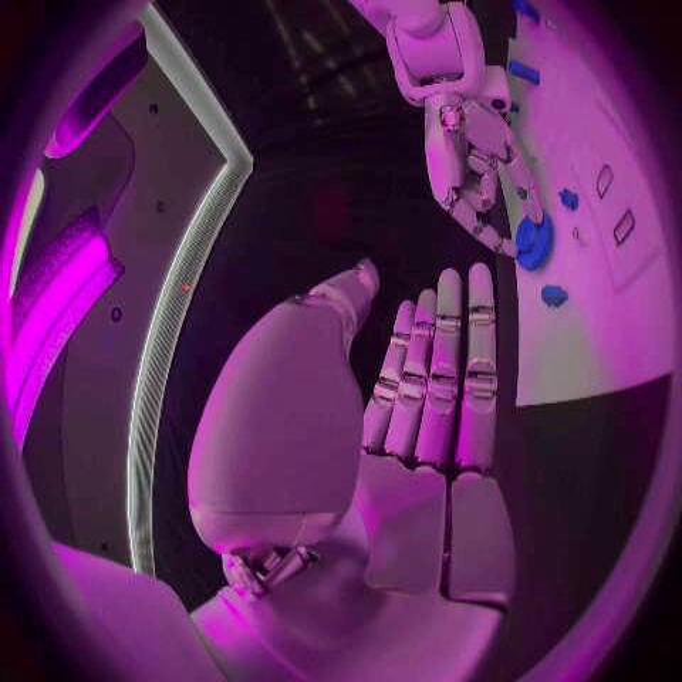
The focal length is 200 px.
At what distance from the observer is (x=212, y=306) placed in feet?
3.507

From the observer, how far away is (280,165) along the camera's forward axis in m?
1.224

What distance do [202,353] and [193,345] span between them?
0.138 m

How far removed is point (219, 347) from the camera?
3.152ft

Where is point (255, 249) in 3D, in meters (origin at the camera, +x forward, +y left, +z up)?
(1.042, 0.547, 0.446)

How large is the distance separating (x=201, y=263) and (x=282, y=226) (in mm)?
826

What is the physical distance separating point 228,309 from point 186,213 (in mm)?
960

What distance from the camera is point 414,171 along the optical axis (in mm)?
781

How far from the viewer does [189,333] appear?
110.8 centimetres

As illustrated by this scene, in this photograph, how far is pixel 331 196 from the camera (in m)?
0.921

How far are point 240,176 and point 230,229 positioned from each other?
0.643 meters

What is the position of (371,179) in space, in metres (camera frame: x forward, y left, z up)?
(0.860, -0.140, 0.673)

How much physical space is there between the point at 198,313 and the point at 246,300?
20.69 inches

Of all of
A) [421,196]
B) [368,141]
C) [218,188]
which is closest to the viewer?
[421,196]

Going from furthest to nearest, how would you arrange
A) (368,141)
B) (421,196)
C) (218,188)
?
(218,188) → (368,141) → (421,196)

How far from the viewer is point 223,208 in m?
1.352

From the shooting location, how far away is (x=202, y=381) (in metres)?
0.956

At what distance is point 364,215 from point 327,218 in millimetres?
197

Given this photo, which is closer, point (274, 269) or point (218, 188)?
point (274, 269)

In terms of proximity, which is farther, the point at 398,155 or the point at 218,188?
the point at 218,188

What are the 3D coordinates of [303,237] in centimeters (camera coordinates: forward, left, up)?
(91.7, 21.3, 42.3)

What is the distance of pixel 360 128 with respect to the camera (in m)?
1.021

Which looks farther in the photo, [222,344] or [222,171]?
[222,171]
